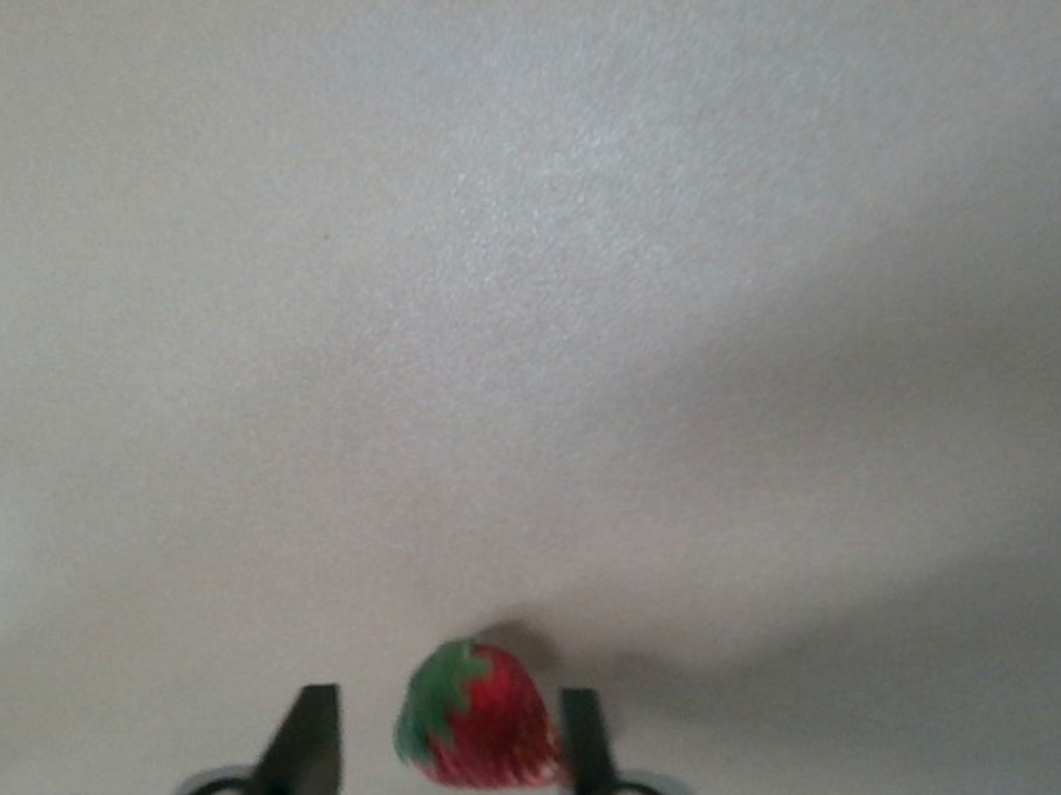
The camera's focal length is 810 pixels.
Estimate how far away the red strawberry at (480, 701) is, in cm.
16.9
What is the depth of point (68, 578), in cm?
23.7
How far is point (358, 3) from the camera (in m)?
0.17
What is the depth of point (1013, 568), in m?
0.15
